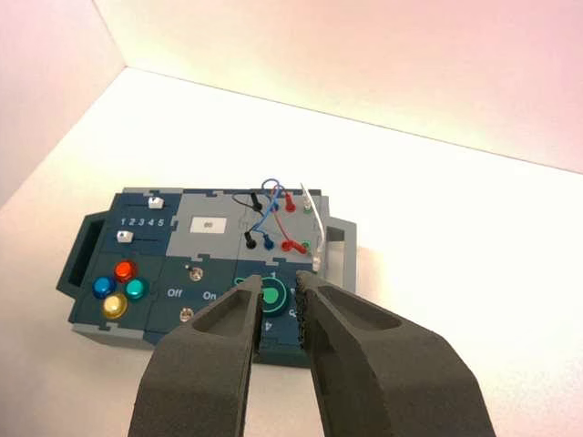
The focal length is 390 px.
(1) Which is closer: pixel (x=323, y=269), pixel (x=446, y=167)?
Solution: pixel (x=323, y=269)
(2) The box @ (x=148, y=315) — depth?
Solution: 47.6 centimeters
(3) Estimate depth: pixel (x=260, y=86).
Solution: 73.4 centimeters
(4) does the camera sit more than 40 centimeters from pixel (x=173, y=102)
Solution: yes
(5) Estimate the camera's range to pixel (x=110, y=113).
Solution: 80.1 centimeters
